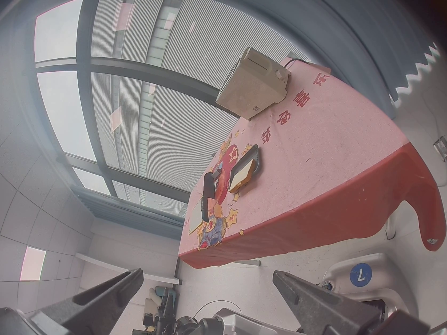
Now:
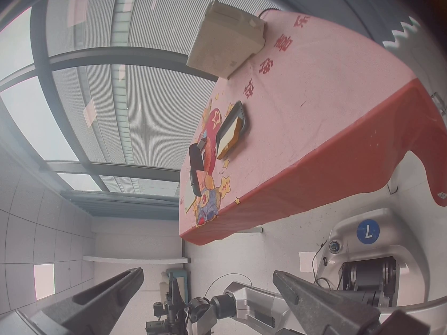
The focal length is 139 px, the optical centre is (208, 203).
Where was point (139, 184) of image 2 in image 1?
[148, 197]
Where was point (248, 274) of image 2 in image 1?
[239, 304]
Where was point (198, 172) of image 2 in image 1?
[209, 199]
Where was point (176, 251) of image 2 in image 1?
[169, 271]
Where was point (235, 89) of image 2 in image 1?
[254, 132]
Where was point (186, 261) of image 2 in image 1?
[177, 282]
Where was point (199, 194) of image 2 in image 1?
[207, 220]
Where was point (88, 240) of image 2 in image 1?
[85, 238]
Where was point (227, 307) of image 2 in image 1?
[215, 331]
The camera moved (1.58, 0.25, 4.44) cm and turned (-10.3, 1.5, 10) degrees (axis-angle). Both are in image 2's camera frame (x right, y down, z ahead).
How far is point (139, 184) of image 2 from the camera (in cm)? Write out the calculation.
In image 1: (148, 197)
Lens distortion: too large to triangulate
Depth ≈ 219.8 cm
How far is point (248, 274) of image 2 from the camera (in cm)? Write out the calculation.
In image 1: (239, 304)
Lens distortion: too large to triangulate
Depth ≈ 139.1 cm
